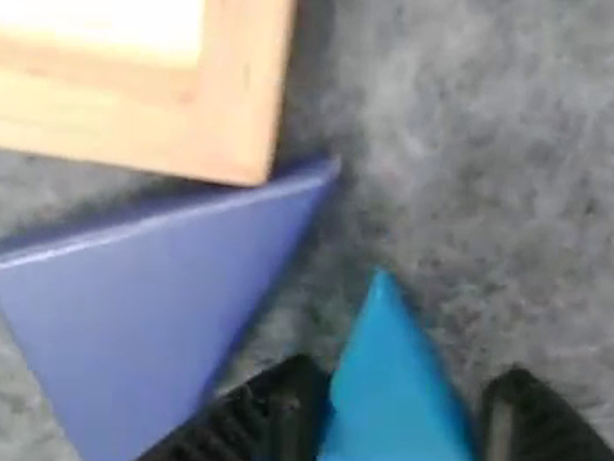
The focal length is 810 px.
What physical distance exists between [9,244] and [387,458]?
0.190ft

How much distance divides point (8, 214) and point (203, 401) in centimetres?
3.5

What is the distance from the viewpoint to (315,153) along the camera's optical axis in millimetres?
99

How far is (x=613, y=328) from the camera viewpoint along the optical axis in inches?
4.14

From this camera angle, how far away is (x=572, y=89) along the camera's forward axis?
0.302ft

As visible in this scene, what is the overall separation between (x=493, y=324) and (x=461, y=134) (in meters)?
0.027

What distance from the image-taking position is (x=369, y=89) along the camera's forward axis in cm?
9.5

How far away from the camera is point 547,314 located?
10.5 cm

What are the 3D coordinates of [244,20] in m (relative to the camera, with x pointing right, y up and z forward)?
(-0.006, 0.021, 0.084)

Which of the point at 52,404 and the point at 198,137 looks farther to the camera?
the point at 52,404

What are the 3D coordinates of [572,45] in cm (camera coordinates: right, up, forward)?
(3.0, 2.1, 9.0)

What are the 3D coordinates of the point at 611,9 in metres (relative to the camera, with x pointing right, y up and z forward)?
(0.033, 0.024, 0.088)

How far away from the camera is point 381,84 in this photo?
0.310ft

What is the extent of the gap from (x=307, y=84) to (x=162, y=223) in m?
0.024

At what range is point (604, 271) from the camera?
102 mm

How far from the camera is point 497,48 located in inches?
3.58

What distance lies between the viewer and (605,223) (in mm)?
99
